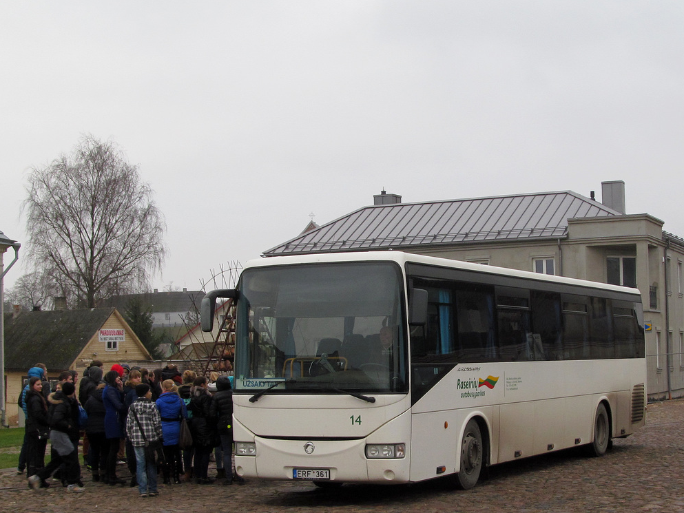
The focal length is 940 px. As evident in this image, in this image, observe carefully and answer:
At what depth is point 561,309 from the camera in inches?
616

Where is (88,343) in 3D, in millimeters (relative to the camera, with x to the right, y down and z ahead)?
(-11973, 4134, 44383)

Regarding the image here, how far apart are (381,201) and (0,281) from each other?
2810 centimetres

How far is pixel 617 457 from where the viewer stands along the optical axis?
16840 millimetres

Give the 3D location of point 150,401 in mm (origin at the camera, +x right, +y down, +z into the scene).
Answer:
(-2614, 1984, 12814)

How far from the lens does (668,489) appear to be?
1205cm

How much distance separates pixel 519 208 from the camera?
1816 inches

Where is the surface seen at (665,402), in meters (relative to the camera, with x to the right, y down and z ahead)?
(13.31, 6.02, 38.47)

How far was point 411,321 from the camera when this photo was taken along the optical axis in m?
11.0

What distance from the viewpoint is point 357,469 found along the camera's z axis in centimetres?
1089

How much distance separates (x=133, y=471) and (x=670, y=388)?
3339cm

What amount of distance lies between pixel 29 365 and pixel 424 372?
119 feet

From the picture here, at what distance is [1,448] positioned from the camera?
21.4m

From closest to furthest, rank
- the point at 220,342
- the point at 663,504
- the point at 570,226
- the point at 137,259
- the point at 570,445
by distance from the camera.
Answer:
the point at 663,504 < the point at 570,445 < the point at 220,342 < the point at 570,226 < the point at 137,259

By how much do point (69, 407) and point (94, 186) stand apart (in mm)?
43300

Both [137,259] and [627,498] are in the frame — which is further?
[137,259]

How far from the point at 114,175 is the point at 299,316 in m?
45.8

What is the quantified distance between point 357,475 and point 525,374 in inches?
169

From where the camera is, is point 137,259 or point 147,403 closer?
point 147,403

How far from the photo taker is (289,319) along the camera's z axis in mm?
11433

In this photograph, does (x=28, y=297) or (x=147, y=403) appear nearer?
(x=147, y=403)

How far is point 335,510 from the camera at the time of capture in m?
11.0

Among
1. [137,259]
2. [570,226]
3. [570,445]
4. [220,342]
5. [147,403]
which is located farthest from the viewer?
[137,259]
